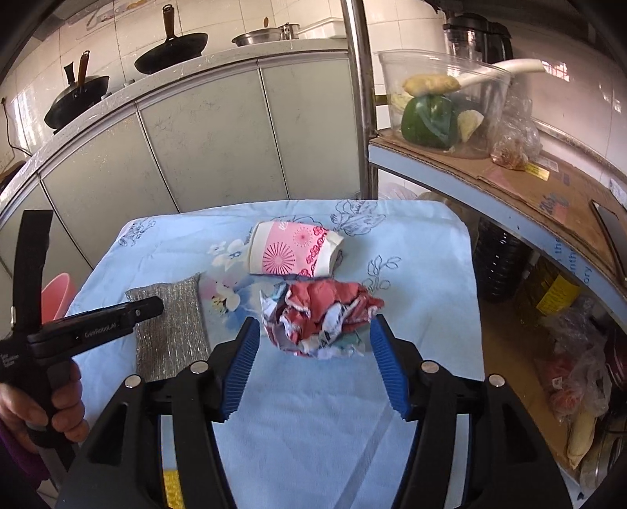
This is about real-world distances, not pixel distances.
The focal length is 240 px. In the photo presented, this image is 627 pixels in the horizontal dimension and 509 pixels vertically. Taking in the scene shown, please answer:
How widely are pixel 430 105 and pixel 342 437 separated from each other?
0.388 metres

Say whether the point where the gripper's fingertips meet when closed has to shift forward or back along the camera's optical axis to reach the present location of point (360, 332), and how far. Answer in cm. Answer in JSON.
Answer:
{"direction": "forward", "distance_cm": 3.9}

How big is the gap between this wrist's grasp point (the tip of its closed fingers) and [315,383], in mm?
51

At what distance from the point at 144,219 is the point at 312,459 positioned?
1.351ft

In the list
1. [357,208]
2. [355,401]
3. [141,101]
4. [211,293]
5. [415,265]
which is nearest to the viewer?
[355,401]

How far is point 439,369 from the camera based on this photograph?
72 millimetres

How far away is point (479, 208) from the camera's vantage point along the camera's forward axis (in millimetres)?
261

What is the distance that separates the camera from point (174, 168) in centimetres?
61.6

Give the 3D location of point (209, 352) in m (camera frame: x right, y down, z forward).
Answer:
(-0.086, 0.077, 0.173)

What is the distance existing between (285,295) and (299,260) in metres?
0.048

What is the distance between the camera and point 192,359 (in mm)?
164

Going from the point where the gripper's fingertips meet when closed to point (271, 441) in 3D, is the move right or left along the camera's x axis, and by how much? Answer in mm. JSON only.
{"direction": "left", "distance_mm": 29}

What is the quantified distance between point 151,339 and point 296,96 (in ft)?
2.718

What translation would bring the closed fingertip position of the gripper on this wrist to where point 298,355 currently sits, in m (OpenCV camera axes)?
(-0.013, 0.033, 0.035)

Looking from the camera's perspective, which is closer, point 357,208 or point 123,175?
point 357,208

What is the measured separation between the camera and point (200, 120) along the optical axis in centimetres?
57.9

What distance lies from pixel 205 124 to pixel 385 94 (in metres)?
0.531

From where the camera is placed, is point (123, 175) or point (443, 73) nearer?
point (443, 73)

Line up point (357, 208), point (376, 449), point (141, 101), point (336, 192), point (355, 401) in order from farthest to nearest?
1. point (336, 192)
2. point (141, 101)
3. point (357, 208)
4. point (355, 401)
5. point (376, 449)

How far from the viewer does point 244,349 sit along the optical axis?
95 millimetres

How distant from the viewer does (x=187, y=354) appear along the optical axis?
6.56 inches

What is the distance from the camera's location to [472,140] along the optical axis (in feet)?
0.919

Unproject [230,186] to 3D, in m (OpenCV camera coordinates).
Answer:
(-0.286, -0.246, 0.762)

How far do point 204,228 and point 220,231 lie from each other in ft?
0.099

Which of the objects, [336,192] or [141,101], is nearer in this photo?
[141,101]

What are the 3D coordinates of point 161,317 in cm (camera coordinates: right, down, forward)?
(-14.9, 5.7, 19.6)

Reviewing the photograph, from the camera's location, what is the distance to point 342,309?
14.0 centimetres
